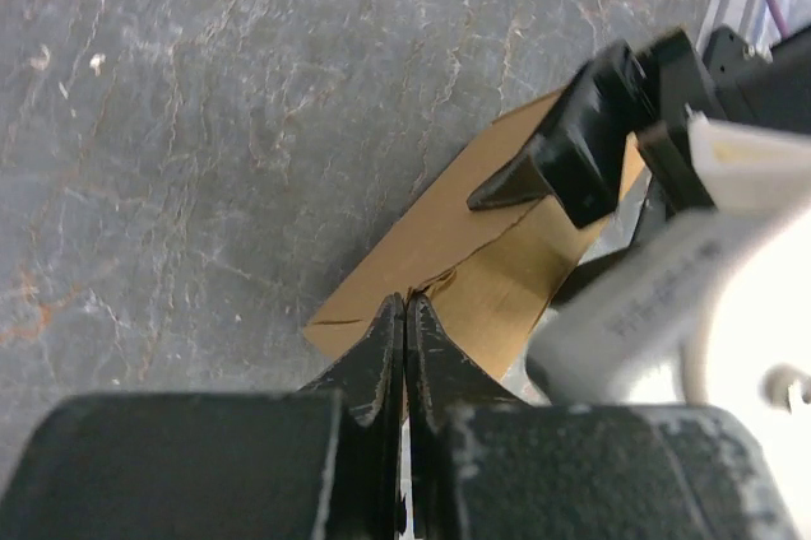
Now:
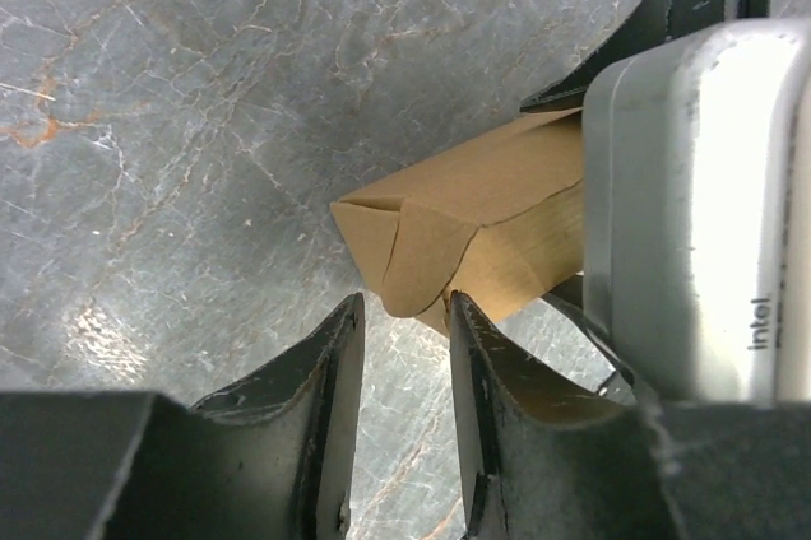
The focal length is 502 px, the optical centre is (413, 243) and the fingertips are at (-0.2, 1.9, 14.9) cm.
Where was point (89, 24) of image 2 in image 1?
[42, 217]
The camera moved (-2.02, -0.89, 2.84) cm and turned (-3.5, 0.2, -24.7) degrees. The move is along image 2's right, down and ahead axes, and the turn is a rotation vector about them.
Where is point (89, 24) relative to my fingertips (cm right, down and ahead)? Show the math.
Match in image 1: (42, 217)
Lens distortion: small
Corrected for the turn = (42, 217) rotated by (3.5, -0.2, 24.7) degrees = (86, 31)
Parallax in y = 31 - 24 = 7 px, too small to triangulate
Depth ≈ 20.9 cm
Right of the camera ≈ -13.7 cm
Down from the camera ≈ -9.2 cm
From the fingertips = (right, down, depth) - fingertips = (-13.7, -9.2, 20.9) - (-0.2, 1.9, 14.9) = (-13.5, -11.1, 6.0) cm
Between the fingers? no
